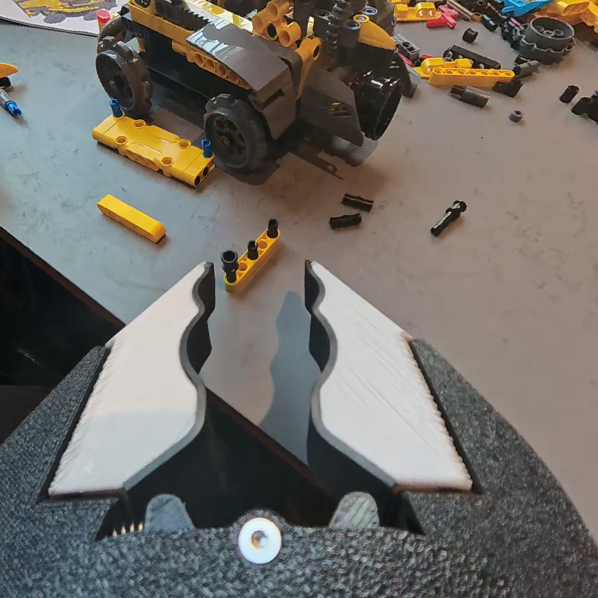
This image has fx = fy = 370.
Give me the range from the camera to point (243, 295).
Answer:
17.4 cm
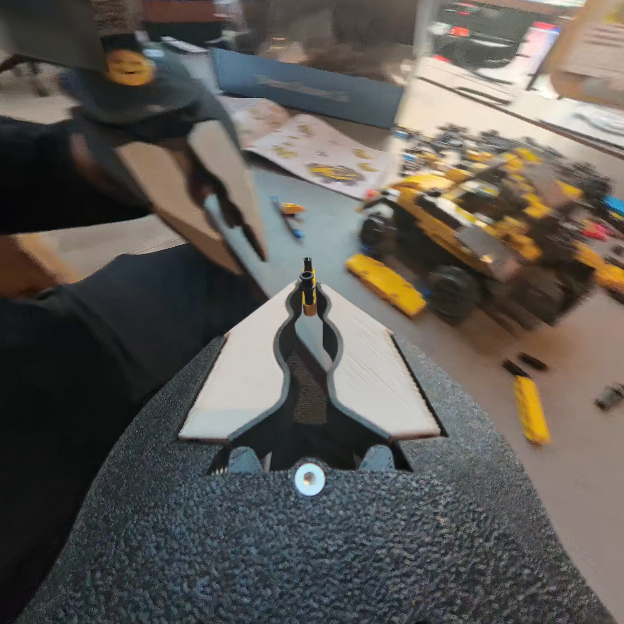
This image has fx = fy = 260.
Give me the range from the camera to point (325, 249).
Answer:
24.7 cm
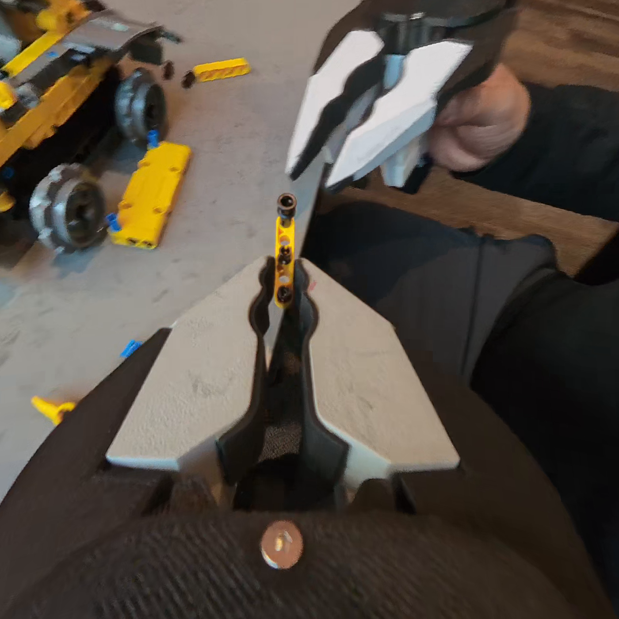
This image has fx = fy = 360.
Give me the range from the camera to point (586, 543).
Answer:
17.1 cm
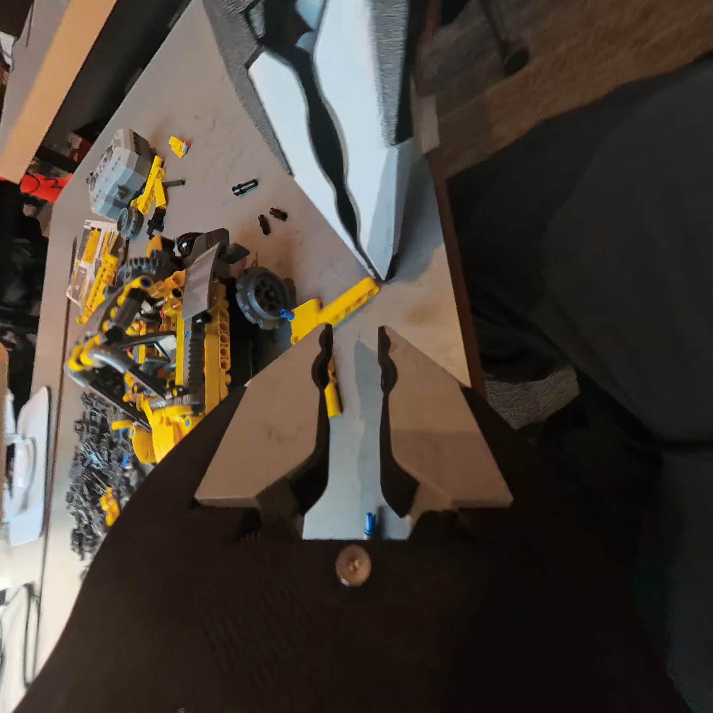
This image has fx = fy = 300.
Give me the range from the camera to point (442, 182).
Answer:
16.5 cm
